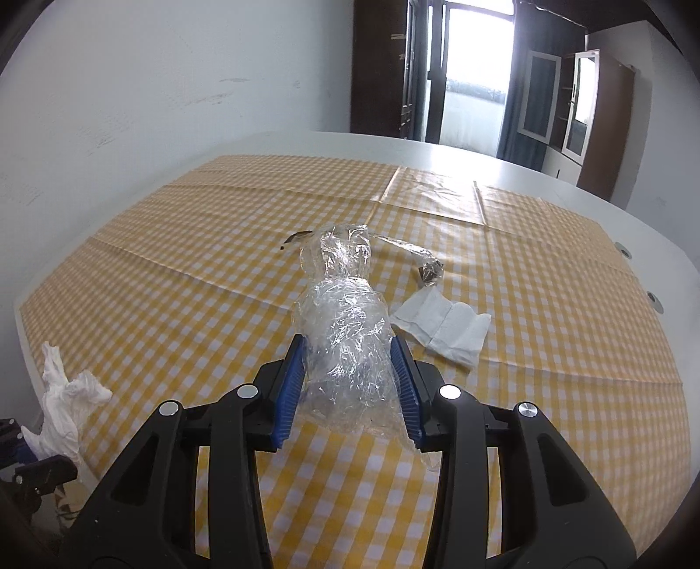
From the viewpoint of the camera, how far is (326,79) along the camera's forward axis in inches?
59.86

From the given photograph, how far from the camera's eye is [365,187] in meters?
0.523

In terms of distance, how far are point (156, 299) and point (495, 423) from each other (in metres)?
0.357

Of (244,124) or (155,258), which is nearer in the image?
(155,258)

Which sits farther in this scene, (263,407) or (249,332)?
(249,332)

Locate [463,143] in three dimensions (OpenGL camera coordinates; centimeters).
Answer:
(149.2, 172.5, -294.9)

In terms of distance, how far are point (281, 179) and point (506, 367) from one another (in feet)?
1.812

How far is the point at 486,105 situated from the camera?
2.510m

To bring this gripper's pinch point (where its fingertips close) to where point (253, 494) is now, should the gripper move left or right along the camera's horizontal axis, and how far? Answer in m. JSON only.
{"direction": "left", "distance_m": 0.023}

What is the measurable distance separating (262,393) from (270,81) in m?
1.434

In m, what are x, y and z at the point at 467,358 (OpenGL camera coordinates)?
(0.109, -0.074, -0.220)

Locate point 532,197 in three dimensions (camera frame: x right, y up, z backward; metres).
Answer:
(0.487, 0.209, -0.564)

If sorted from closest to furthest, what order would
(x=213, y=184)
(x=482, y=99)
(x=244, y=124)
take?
(x=213, y=184), (x=244, y=124), (x=482, y=99)

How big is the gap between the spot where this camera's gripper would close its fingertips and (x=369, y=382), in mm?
29

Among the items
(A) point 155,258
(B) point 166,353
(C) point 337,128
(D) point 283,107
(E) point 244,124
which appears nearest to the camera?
(B) point 166,353

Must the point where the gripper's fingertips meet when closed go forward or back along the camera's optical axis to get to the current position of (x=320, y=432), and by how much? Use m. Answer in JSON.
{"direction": "forward", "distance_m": 0.048}

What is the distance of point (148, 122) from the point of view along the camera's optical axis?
561 mm

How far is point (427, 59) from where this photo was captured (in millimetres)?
2291

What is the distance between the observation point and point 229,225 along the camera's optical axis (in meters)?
0.406

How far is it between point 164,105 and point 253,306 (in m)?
0.838

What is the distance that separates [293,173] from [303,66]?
120.2 centimetres

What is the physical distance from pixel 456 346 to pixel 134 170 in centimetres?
92.7

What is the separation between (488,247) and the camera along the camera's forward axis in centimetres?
37.3

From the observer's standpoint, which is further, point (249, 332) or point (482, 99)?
point (482, 99)

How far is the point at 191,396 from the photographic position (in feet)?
0.621

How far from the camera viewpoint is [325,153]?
2.378ft

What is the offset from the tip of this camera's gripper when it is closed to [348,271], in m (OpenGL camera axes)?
(-0.001, 0.040, -0.026)
